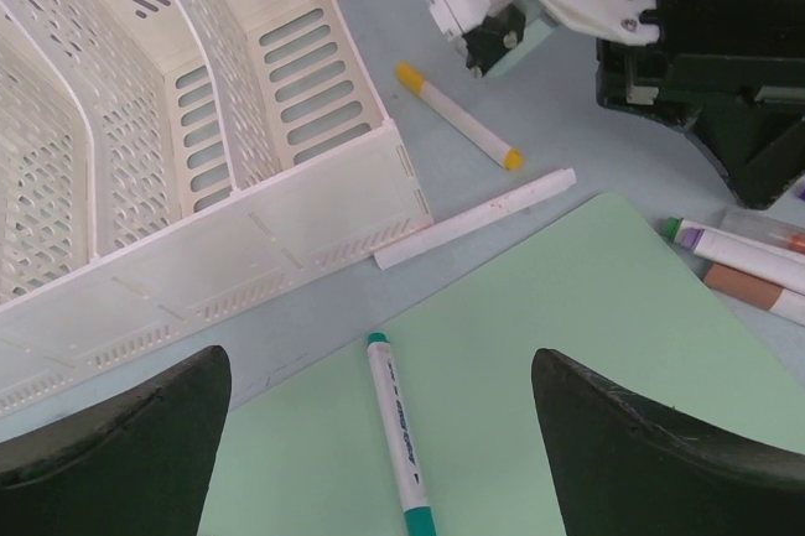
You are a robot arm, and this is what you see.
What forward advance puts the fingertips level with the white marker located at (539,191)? Around 0.156 m forward.
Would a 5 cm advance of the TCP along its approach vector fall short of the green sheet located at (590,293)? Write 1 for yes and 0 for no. 1
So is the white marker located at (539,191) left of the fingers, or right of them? Pretty sure it's right.
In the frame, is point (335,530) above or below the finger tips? In the frame, point (335,530) is below the finger tips.
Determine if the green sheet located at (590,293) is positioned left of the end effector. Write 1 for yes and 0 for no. 0
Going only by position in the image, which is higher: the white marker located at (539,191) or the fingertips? The white marker located at (539,191) is higher in the image.
